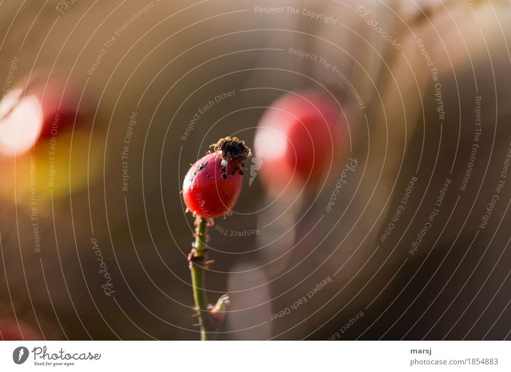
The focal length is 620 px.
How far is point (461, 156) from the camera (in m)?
0.151
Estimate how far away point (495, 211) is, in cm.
15.1
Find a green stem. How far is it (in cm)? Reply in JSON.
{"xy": [200, 280], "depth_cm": 13.0}
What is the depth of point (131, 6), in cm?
14.8
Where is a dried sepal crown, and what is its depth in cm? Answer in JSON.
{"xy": [232, 150], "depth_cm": 12.4}
